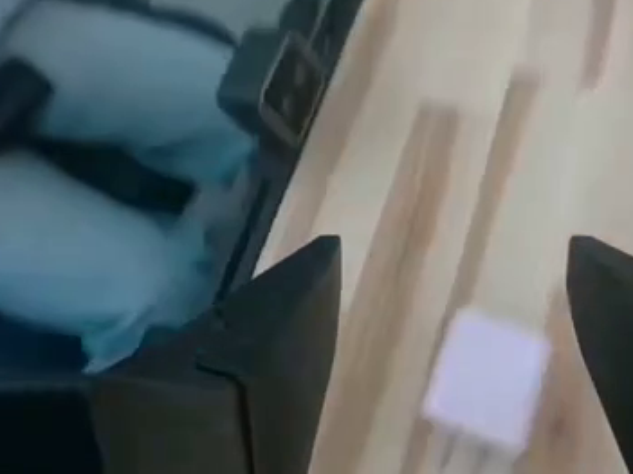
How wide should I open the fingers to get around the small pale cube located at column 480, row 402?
About 1.6 inches, judging by the image.

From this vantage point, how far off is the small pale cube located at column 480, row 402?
The small pale cube located at column 480, row 402 sits about 8.7 inches away.

